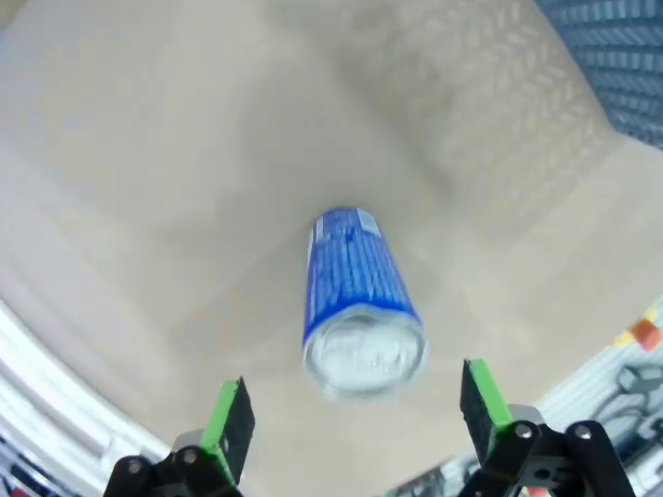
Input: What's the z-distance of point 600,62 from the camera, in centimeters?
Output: around 19 centimeters
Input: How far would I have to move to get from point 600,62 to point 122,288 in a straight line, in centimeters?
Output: around 39 centimeters
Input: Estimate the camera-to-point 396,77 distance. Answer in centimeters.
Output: around 23 centimeters
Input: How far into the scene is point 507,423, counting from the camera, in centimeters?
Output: around 9 centimeters
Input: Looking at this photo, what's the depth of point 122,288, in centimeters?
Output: around 28 centimeters
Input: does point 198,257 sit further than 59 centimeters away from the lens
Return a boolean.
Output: false
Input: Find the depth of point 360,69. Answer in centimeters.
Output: around 23 centimeters
